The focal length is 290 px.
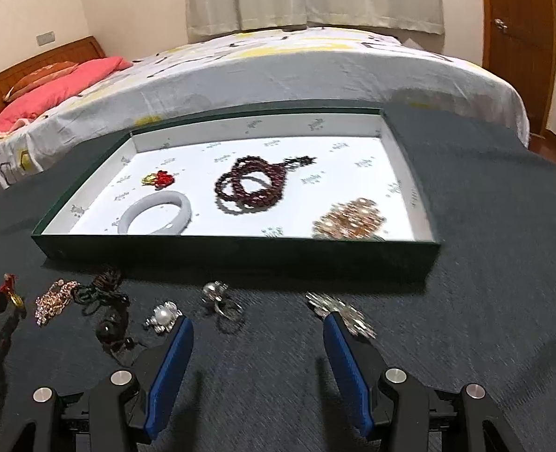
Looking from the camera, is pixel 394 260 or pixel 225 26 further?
pixel 225 26

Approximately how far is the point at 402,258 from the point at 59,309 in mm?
248

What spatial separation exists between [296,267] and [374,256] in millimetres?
46

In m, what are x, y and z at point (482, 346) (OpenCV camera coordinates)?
(0.119, 0.065, 0.122)

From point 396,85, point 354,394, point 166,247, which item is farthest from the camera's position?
point 396,85

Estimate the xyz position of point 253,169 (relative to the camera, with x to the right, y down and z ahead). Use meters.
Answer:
(-0.022, -0.054, 0.265)

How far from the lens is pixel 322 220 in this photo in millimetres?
210

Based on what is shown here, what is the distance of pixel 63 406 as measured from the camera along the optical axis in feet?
0.18

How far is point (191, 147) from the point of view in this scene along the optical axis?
0.34 m

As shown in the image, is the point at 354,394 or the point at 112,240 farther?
the point at 112,240

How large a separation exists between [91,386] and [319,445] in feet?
0.44

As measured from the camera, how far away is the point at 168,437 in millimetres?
106

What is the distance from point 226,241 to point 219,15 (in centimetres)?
197.1

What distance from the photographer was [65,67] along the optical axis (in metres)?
1.06

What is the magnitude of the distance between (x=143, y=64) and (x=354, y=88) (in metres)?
1.22

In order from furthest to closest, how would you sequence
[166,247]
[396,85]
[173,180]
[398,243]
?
[396,85]
[173,180]
[166,247]
[398,243]

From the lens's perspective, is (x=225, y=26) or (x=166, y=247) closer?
(x=166, y=247)

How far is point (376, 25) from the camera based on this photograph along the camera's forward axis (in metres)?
1.38

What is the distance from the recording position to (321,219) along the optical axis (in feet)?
0.70

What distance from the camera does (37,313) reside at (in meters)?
0.16

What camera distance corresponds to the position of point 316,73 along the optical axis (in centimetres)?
48.1

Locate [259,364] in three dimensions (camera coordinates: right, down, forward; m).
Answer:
(-0.009, 0.071, 0.136)

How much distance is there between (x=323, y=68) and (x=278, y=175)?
0.35 m
